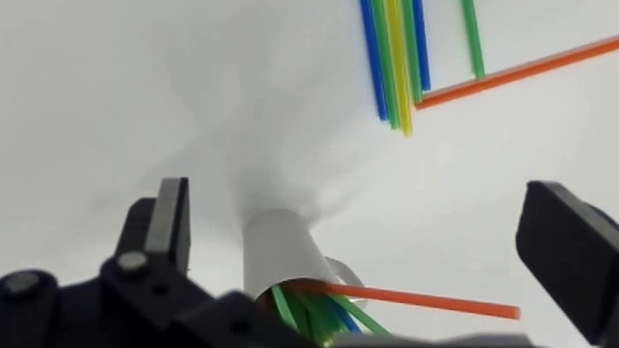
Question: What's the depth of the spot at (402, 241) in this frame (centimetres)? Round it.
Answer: Its depth is about 64 cm.

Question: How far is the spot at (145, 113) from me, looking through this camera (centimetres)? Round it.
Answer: 50 cm from the camera.

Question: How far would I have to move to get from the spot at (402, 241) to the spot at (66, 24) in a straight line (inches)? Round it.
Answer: approx 15 in

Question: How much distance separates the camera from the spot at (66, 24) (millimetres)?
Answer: It's about 447 mm away.

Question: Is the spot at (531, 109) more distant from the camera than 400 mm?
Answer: Yes.

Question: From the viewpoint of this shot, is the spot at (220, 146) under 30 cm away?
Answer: No.

